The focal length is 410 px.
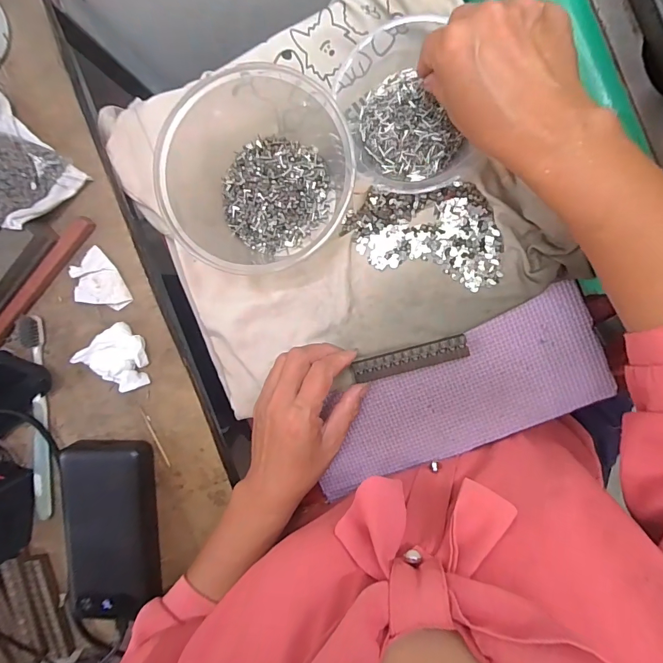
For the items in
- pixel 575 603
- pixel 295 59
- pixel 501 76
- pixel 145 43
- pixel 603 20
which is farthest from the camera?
pixel 145 43

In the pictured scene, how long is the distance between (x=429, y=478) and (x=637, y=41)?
1.078 feet

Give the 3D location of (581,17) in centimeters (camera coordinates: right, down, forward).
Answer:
(16.6, -20.8, 26.9)

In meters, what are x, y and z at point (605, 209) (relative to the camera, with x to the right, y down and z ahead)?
(0.150, -0.067, 0.223)

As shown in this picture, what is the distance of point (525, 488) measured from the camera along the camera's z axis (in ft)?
0.909

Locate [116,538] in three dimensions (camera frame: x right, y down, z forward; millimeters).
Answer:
(-185, 179, 350)

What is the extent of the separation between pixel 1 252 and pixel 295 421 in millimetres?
271

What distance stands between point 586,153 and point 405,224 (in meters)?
0.143

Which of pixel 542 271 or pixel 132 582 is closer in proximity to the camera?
pixel 542 271

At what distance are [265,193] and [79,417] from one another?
25.8 centimetres

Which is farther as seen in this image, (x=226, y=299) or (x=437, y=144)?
(x=226, y=299)

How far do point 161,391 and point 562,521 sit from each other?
0.316m

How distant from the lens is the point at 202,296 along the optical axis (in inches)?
14.28

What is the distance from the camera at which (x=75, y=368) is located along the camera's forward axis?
36.0 centimetres

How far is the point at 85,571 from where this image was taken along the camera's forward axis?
13.64 inches

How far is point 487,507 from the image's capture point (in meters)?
0.246

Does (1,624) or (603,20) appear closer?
(603,20)

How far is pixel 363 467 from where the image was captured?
36.9cm

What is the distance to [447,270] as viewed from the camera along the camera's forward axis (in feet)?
1.114

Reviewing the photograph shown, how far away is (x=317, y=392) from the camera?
11.69 inches

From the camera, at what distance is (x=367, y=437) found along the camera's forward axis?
1.203ft

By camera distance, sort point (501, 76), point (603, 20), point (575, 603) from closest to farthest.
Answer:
point (575, 603) → point (501, 76) → point (603, 20)

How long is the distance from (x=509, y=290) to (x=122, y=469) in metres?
0.356
